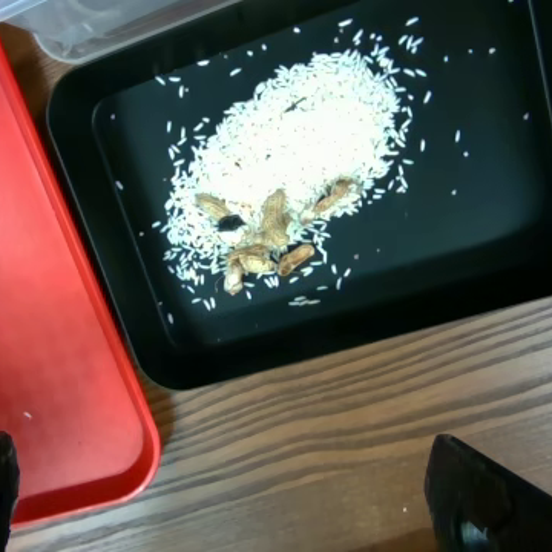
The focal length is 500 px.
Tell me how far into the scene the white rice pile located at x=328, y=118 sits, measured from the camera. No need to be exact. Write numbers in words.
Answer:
twenty-eight centimetres
